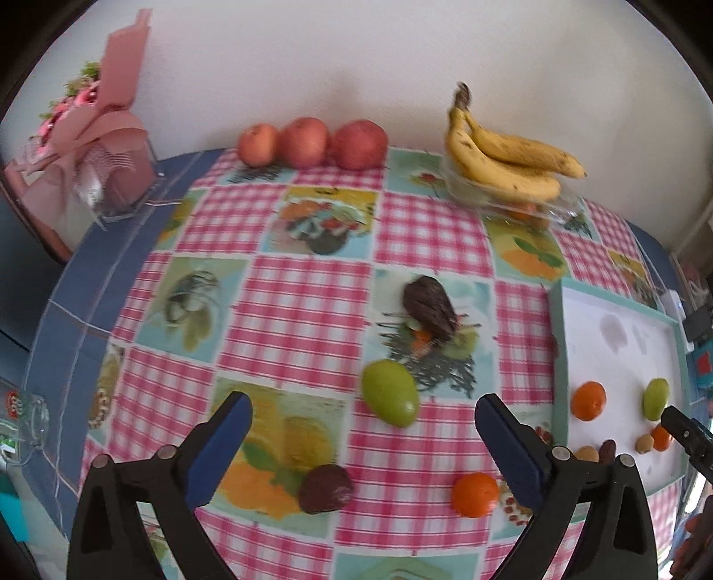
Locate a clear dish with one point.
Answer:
[553, 209]

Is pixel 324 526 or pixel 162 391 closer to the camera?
pixel 324 526

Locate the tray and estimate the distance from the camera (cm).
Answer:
[560,337], 19.7 cm

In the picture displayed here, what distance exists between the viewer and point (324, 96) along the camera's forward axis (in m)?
0.315

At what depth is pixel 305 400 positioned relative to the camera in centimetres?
20.2

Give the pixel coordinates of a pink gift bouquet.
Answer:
[89,134]

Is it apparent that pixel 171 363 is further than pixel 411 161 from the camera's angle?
No

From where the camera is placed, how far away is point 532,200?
0.250m

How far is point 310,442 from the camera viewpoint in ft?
0.614

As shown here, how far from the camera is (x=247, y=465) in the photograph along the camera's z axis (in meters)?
0.175

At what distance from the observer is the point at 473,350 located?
8.74 inches

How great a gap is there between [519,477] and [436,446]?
0.129m

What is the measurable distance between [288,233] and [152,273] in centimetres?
18.1

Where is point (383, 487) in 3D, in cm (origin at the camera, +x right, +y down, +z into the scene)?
(1.6, 12.7, 17.1)

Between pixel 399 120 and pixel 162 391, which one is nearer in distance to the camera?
pixel 162 391

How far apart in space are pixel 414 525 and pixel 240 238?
319 mm

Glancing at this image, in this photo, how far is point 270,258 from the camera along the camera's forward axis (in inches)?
10.36

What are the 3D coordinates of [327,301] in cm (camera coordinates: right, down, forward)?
(-3.0, -1.1, 24.2)

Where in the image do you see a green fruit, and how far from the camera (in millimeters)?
(389, 400), 174 millimeters

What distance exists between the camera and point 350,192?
1.022 ft

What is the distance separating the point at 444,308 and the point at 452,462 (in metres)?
0.124
